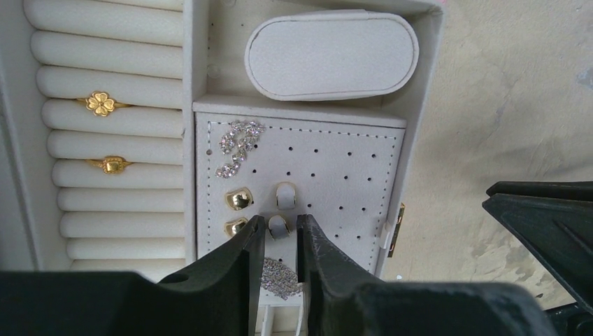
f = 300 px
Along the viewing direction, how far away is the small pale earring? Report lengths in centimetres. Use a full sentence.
The small pale earring appears at a camera distance of 15 cm.

